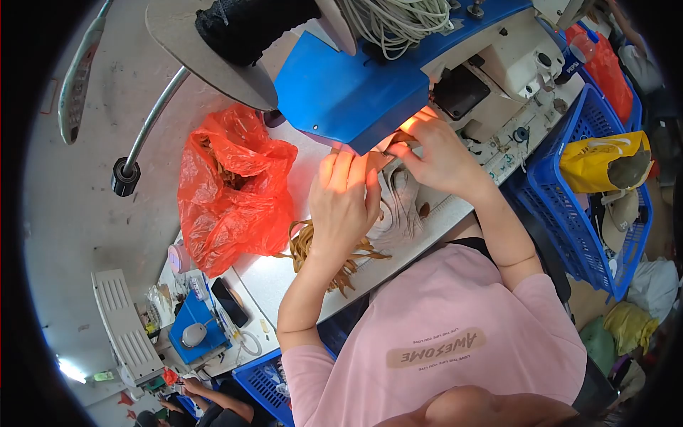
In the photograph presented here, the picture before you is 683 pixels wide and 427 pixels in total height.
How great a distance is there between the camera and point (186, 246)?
1.420 feet

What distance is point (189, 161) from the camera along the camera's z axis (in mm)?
384

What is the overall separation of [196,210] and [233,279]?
23.8 cm

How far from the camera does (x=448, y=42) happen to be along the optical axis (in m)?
0.133

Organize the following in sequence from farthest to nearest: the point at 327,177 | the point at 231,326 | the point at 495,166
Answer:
1. the point at 231,326
2. the point at 495,166
3. the point at 327,177

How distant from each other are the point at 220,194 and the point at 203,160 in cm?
8.4

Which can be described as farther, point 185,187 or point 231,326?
point 231,326

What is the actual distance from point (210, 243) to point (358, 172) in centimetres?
39.6

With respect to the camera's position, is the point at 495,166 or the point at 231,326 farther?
the point at 231,326

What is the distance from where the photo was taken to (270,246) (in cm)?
48.7

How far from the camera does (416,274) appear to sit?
0.411 m

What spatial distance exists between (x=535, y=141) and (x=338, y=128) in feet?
1.553

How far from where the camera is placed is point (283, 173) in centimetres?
37.3

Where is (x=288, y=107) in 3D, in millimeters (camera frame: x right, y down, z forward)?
(-58, -90, 164)

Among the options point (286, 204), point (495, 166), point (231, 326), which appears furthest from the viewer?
point (231, 326)

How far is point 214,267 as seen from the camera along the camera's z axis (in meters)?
0.428

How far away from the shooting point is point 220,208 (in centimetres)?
42.9

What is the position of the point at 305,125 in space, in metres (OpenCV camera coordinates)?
(-0.041, -0.069, 0.161)

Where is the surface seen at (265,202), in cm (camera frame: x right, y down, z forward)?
(-19.0, -2.2, 42.8)

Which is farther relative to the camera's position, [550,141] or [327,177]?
[550,141]

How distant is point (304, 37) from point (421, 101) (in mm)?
135

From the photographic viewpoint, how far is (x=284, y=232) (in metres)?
0.485

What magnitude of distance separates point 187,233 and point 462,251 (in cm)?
66.0
